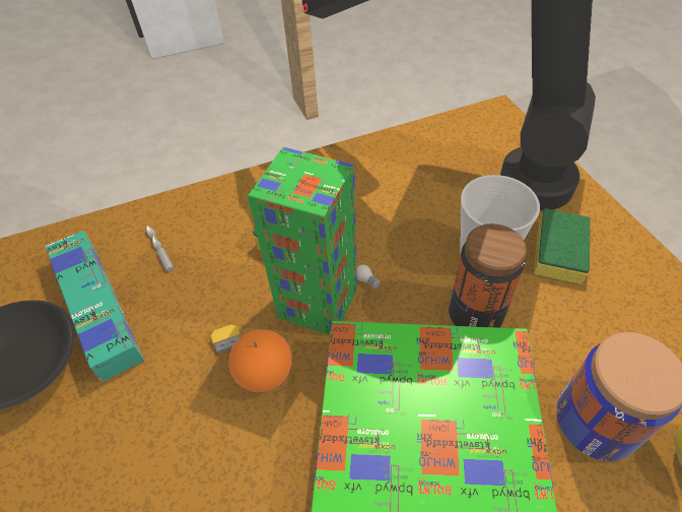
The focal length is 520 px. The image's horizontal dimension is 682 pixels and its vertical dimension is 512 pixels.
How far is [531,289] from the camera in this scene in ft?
2.12

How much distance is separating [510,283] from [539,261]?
0.14 metres

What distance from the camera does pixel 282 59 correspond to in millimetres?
2163

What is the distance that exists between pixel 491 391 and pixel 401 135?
47.3 cm

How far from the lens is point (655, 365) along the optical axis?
44.6 centimetres

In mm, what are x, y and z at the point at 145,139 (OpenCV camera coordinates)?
(-672, -402, 1861)

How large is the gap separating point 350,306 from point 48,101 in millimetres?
1870

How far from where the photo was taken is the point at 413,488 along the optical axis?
45.4 centimetres

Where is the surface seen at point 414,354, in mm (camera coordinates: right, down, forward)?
(77, 101, 535)

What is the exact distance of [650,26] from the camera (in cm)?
226.8

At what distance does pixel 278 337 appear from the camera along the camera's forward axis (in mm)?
559

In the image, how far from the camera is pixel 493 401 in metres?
0.50

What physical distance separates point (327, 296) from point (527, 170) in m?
0.36

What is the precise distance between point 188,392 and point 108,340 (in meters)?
0.10

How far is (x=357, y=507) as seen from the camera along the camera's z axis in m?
0.45

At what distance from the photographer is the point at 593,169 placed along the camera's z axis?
1.70 meters

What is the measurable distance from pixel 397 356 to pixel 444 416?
3.02 inches

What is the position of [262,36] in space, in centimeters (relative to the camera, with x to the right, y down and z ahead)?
(-33.6, -94.7, 228.3)
